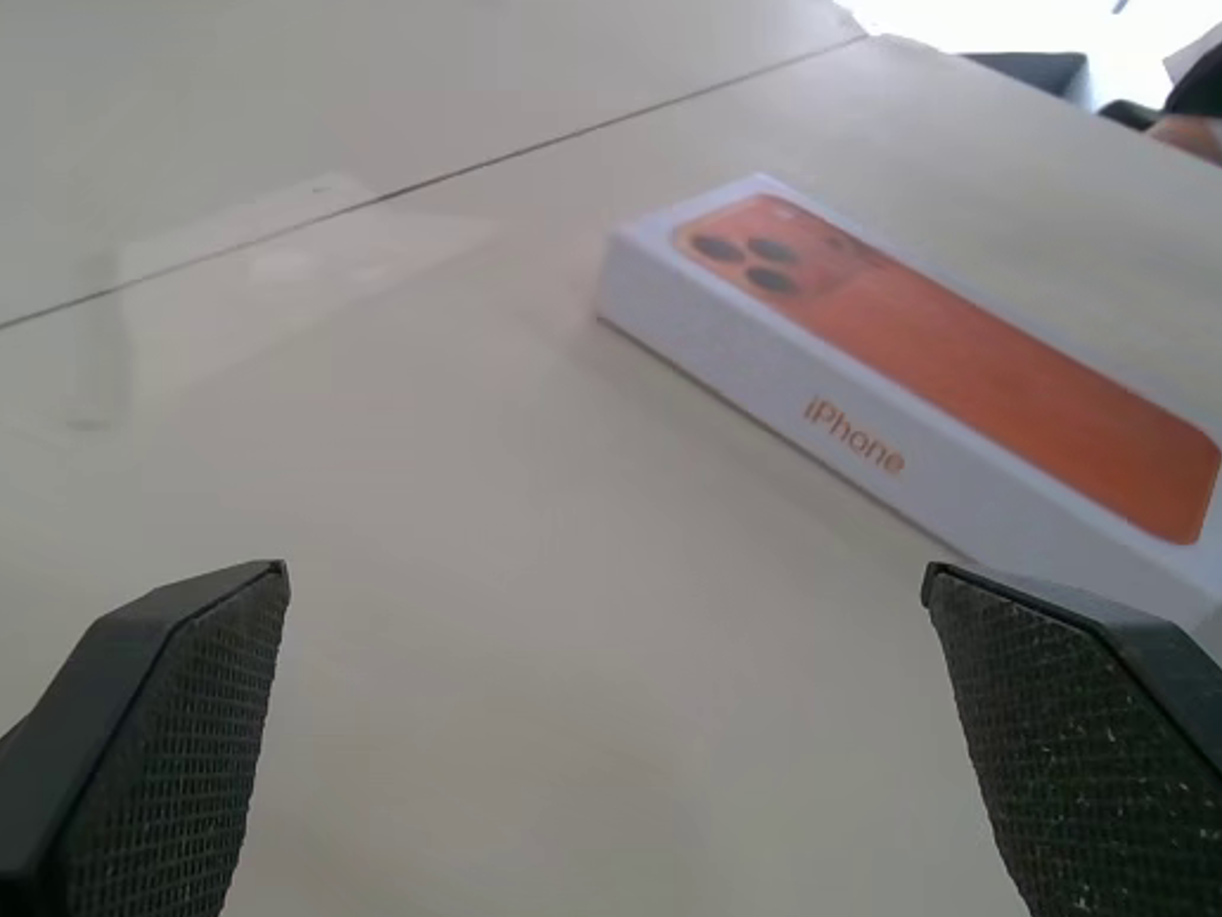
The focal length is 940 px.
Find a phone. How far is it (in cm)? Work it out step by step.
Location: (1019, 389)
Edges: (711, 214), (1208, 500)
Apparent size = √((1208 − 711)² + (500 − 214)²) = 573 px
Actual size ≈ 16.0 cm
Distance from the camera = focal length × actual size ÷ apparent size = 940 × 16.0 ÷ 573 = 26.2 cm
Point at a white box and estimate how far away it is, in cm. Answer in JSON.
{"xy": [1033, 458], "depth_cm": 23.9}
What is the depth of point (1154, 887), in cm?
6.6
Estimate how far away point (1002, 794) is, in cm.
8.7
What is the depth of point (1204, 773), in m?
0.062
